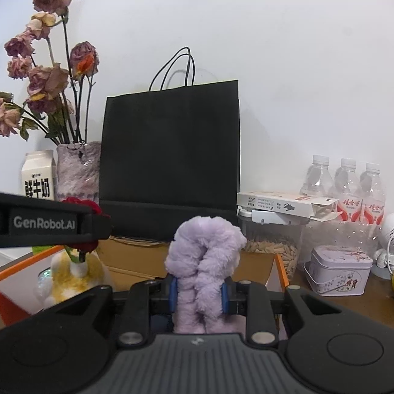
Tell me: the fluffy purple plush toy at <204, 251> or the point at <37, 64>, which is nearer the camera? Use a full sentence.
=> Looking at the fluffy purple plush toy at <204, 251> and the point at <37, 64>, the camera sits closer to the fluffy purple plush toy at <204, 251>.
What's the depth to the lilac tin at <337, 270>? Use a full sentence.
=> The z-distance from the camera to the lilac tin at <337, 270> is 28.2 centimeters.
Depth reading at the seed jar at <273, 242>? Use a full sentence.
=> The seed jar at <273, 242> is at a depth of 34.2 centimeters.
